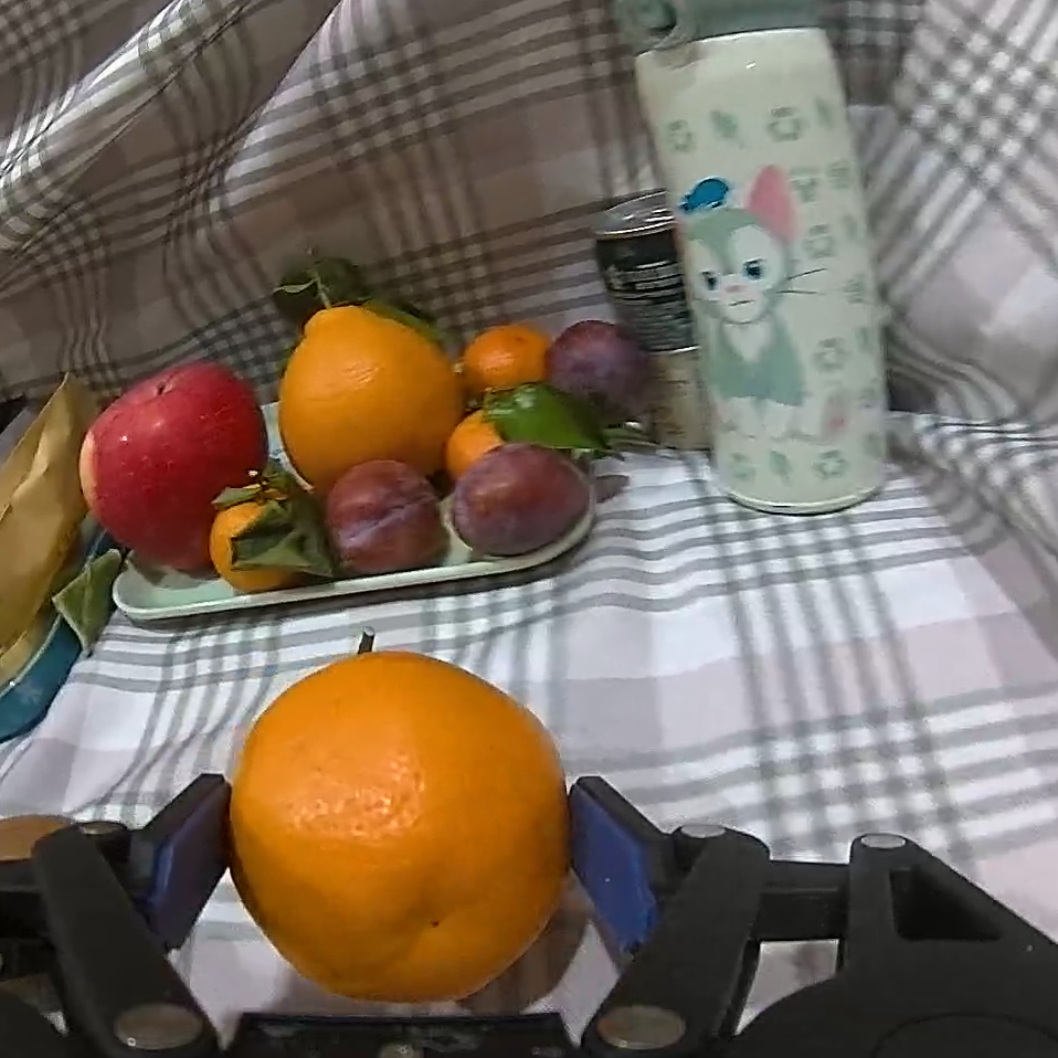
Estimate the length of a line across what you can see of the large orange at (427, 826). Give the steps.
True span ≈ 5.4 cm
Opposite edges: (231, 826), (568, 826)
Span in pixels = 568 - 231 = 337 px
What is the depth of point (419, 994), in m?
0.121
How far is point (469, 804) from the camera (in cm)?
11.9
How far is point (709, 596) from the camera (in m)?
0.239
